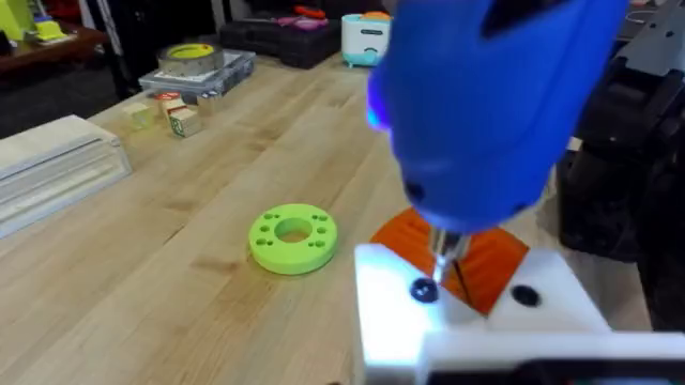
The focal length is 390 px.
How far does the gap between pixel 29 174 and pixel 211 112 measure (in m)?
0.270

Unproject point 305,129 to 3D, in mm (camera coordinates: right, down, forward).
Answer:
(-52, -102, 599)

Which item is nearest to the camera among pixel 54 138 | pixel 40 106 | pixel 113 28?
pixel 54 138

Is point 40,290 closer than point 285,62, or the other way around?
point 40,290

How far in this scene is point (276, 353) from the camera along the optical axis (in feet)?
1.007

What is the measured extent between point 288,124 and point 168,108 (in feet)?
0.590

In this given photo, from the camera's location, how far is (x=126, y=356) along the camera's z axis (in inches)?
11.96

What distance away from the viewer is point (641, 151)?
0.385 metres

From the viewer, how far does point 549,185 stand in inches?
19.21

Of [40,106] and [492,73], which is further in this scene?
[40,106]

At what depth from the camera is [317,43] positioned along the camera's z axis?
79.3 cm

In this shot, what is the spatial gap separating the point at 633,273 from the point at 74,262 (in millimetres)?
543

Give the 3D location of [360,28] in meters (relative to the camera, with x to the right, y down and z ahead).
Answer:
(0.040, -0.324, 0.750)

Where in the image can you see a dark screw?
[424, 289]

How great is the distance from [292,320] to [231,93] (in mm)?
498

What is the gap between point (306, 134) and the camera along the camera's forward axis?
23.08 inches

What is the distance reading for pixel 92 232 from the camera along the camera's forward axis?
415 millimetres

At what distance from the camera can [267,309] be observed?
1.114ft
